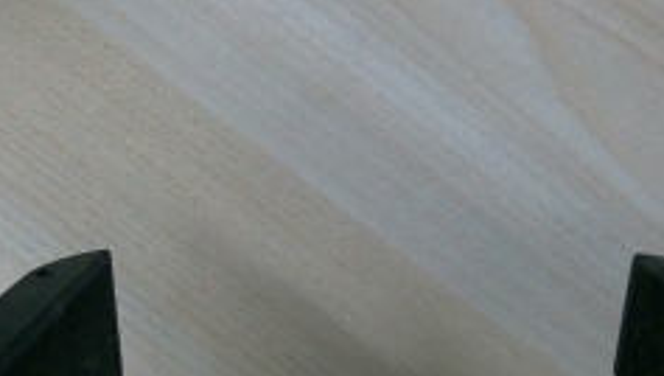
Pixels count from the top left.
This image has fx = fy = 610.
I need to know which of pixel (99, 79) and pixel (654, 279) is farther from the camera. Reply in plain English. As for pixel (99, 79) and pixel (654, 279), the farther away is pixel (99, 79).
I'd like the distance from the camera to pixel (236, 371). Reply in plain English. Relative to the camera, pixel (236, 371) sits at a depth of 13.1 cm.
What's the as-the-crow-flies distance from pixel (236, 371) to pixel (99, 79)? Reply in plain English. The real-world distance between pixel (236, 371) and pixel (99, 79) is approximately 7.5 cm.
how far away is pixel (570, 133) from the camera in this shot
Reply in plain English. Pixel (570, 133) is at a depth of 14.6 cm.
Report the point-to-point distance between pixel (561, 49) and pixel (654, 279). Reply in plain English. Pixel (561, 49) and pixel (654, 279) sit about 7.9 cm from each other.
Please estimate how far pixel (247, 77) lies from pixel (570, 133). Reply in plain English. The 3D distance between pixel (247, 77) and pixel (570, 133) comes to 7.7 cm.
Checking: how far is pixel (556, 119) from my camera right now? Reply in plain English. The z-distance from the camera to pixel (556, 119) is 14.6 cm.
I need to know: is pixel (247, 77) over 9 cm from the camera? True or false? True
